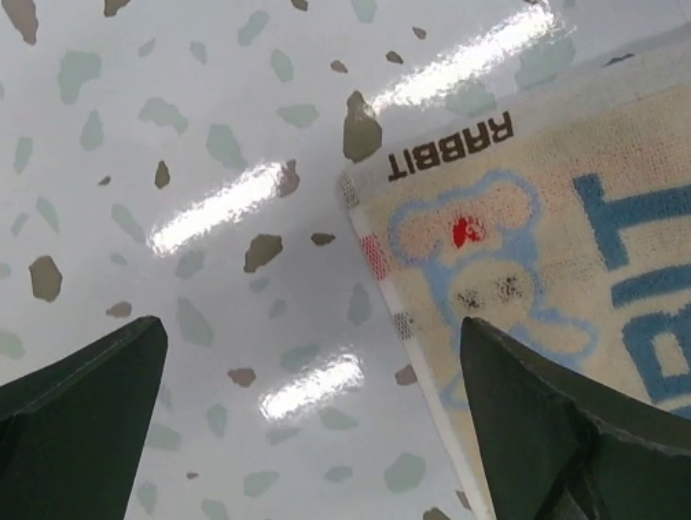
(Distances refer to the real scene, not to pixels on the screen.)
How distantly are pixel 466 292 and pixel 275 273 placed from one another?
72 mm

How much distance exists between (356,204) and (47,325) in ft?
0.452

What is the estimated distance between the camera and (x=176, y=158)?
199 millimetres

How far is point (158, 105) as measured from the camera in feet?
0.640

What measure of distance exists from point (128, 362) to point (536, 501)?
8.9 centimetres

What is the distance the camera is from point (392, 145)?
19.1cm

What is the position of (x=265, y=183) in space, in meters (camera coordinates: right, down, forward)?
(-0.030, -0.028, 0.198)

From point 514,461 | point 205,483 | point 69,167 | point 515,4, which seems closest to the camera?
point 514,461

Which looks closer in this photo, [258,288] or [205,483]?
[258,288]

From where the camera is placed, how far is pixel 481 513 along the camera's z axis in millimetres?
220

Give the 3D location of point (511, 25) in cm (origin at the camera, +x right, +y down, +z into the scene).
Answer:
(5.6, -7.9, 17.8)

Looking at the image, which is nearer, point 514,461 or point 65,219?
point 514,461

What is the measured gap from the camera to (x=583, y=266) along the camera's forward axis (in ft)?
0.637

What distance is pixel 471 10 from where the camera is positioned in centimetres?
17.8

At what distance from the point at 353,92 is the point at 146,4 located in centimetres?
8.2

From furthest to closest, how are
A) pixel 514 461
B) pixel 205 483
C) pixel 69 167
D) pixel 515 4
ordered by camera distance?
1. pixel 205 483
2. pixel 69 167
3. pixel 515 4
4. pixel 514 461

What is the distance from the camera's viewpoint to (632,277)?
194mm

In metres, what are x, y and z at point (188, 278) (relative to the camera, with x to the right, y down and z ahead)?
(-0.061, 0.007, 0.209)

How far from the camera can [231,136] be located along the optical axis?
0.641ft

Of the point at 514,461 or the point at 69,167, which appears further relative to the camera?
the point at 69,167

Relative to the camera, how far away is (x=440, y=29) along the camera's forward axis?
181 mm

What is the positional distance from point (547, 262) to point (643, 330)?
0.044 meters

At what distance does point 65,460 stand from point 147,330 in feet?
0.142
